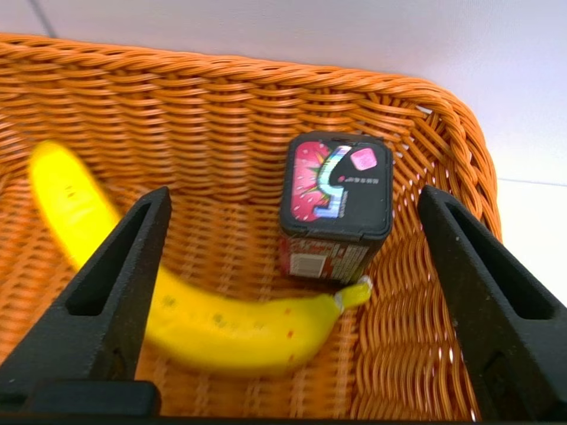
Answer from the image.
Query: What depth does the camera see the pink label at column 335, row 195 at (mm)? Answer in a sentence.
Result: Seen from the camera, the pink label at column 335, row 195 lies at a depth of 158 mm.
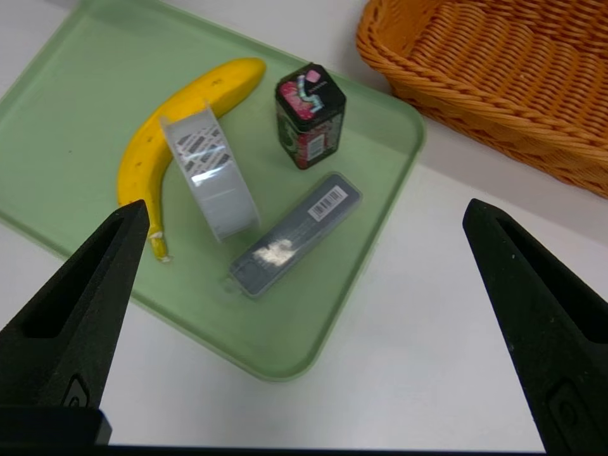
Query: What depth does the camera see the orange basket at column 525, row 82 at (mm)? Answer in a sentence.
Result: Seen from the camera, the orange basket at column 525, row 82 lies at a depth of 392 mm.
